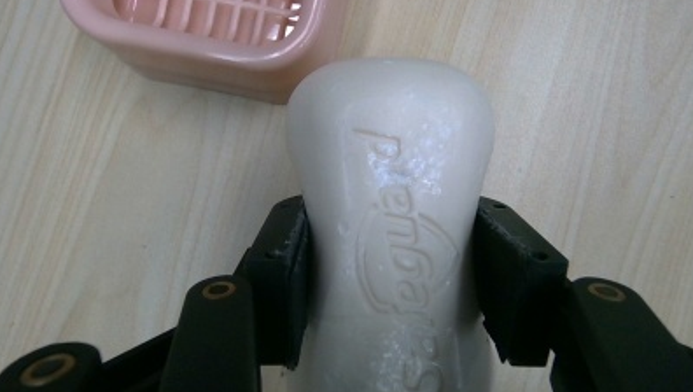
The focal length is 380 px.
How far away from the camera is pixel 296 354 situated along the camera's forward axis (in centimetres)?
7.6

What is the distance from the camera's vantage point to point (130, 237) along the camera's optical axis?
0.148 m

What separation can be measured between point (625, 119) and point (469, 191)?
10.8cm

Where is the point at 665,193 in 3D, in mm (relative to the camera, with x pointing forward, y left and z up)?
(144, -125, 1)

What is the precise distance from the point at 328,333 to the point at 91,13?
0.120m

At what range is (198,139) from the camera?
0.148 m

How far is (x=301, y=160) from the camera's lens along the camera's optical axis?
3.39 inches

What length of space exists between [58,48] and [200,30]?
6.3 centimetres

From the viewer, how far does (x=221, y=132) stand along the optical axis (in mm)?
148

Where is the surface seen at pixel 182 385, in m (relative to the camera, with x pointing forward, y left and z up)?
(0.049, 0.021, -0.024)

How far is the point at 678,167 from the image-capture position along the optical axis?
0.144 m

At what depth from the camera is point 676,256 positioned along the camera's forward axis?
0.469 ft

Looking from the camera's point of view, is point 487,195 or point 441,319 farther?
point 487,195

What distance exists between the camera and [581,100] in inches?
5.75

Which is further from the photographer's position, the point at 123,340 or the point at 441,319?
the point at 123,340

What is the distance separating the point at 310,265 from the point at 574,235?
0.112 metres

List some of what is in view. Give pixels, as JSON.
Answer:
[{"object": "dish", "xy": [203, 30]}]
